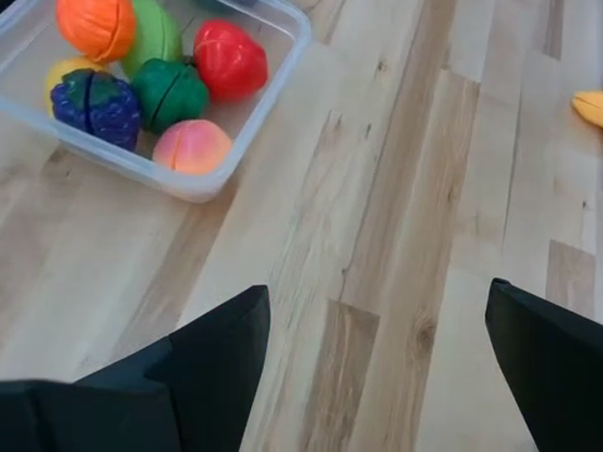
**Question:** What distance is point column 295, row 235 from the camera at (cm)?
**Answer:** 31 cm

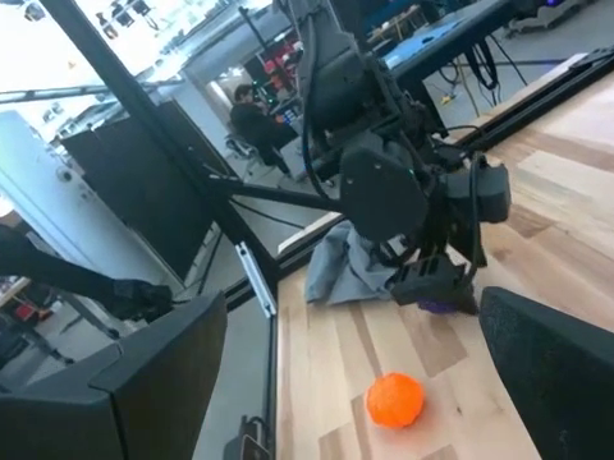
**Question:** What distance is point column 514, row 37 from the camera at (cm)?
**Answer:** 471 cm

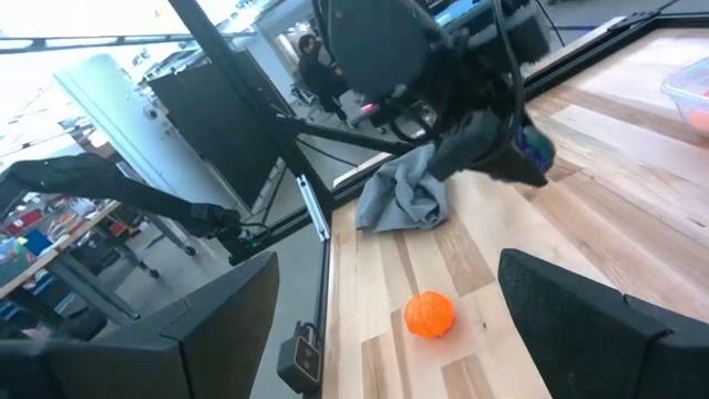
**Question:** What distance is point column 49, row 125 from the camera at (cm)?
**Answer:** 384 cm

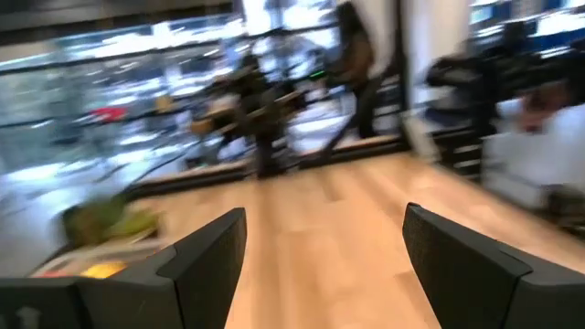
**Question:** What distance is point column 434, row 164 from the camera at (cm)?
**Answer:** 68 cm

